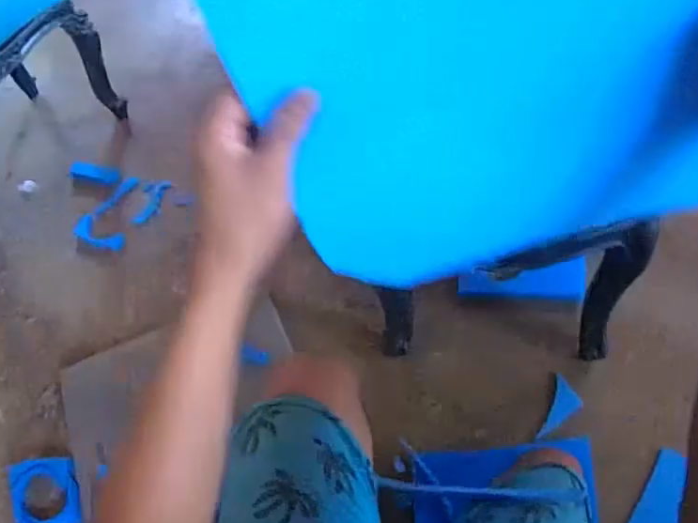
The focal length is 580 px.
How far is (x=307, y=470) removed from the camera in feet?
1.890

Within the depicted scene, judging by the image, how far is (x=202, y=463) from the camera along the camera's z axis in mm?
347

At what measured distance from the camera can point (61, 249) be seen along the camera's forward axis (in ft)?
4.220

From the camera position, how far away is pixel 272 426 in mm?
603

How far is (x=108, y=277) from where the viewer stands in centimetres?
122.0

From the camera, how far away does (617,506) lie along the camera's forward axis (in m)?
0.807

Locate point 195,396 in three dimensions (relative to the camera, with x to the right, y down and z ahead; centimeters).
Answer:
(-9.4, 8.5, 34.4)

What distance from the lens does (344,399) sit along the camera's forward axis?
68.9 centimetres

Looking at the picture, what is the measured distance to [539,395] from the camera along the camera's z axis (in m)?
0.914

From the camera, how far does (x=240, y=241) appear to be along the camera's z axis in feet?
1.115
